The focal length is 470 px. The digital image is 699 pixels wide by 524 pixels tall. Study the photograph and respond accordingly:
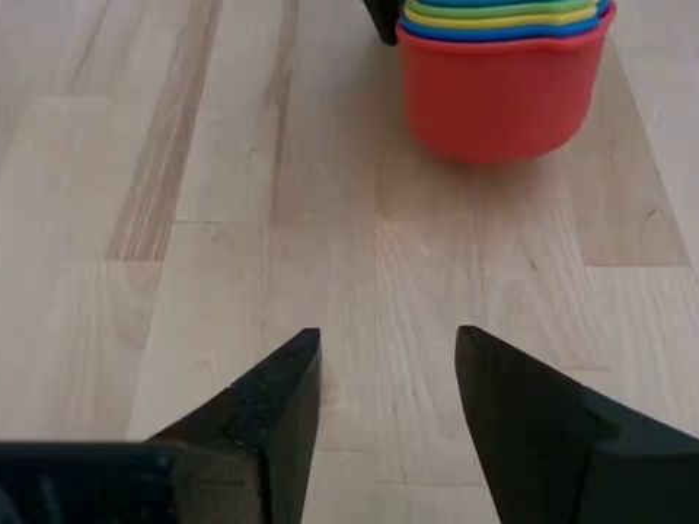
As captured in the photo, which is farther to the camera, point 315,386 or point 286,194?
point 286,194

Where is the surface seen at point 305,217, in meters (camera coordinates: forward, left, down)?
(0.220, 0.021, -0.021)

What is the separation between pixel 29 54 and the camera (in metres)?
0.270

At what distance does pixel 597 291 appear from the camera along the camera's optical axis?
0.669ft

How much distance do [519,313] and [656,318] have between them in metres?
0.057

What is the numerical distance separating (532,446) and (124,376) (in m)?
0.165

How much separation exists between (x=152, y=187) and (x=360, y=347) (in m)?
0.128

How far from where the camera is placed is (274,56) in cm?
27.0

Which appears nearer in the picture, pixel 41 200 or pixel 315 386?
pixel 315 386

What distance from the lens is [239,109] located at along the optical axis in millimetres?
251

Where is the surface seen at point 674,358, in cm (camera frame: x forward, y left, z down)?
(19.1, -13.1, 3.9)

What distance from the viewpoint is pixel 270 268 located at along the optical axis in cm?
20.8

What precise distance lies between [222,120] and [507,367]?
8.34 inches

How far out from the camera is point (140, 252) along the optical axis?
0.212 m

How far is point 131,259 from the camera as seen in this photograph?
210 mm

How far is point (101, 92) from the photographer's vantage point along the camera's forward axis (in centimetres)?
25.7
